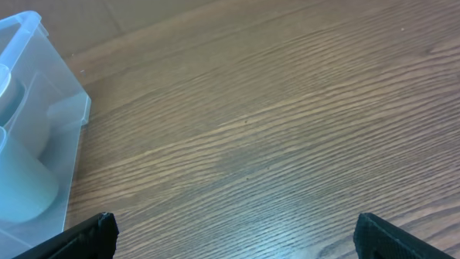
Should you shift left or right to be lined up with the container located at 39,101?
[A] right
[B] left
[B]

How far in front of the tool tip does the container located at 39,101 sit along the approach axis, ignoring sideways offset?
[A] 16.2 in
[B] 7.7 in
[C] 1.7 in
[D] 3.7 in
[B]

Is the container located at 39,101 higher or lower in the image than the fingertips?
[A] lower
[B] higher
[B]

